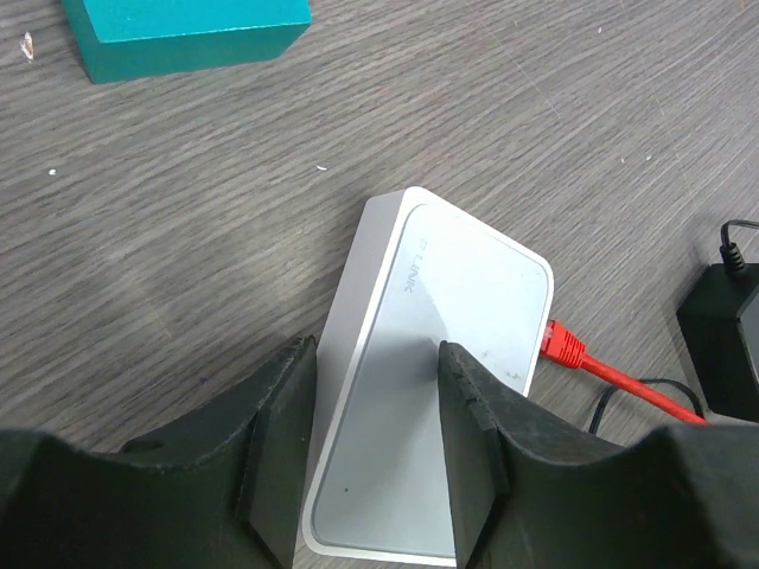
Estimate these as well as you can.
1. which way to nudge the arm for the teal block at x=144, y=38, left or right
Left.
2. Along the approach axis only, how far from the fingertips to the teal block at x=144, y=38?
26 mm.
